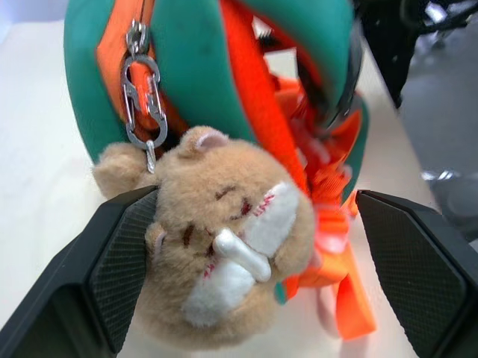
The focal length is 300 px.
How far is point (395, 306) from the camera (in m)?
0.080
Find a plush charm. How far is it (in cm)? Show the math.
Pixel: (231, 231)
Endpoints: (186, 132), (244, 339)
Size in pixels = sqrt((244 - 186)^2 + (339 - 132)^2) = 215 px
True size ≈ 7.0 cm
Distance = focal length * true size / size in pixels = 300 * 7.0 / 215 = 9.8 cm
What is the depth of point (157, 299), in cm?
8.9
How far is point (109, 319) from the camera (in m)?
0.064
